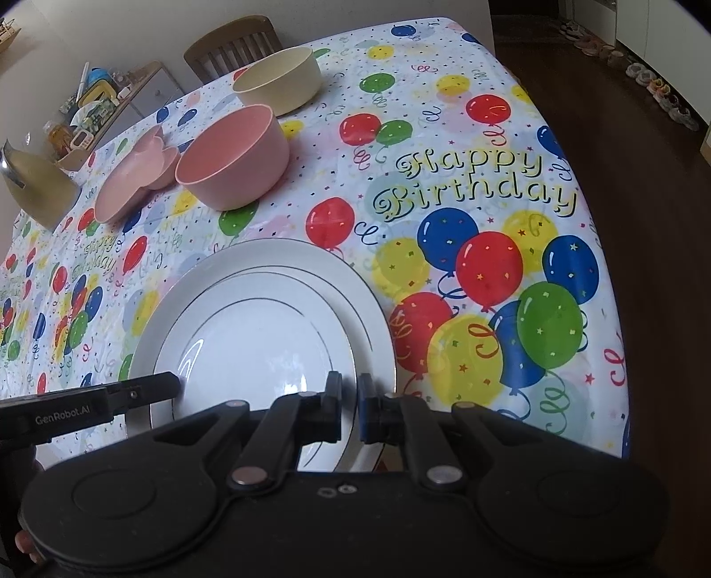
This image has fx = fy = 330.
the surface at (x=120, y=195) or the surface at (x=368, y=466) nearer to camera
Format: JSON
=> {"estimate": "surface at (x=368, y=466)"}
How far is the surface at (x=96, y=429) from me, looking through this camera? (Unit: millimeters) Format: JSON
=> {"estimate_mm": 243}
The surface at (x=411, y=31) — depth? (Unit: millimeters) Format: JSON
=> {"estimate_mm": 372}
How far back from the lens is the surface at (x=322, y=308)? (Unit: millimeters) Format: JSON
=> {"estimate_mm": 170}
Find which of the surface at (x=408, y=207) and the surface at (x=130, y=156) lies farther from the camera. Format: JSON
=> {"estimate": "surface at (x=130, y=156)"}
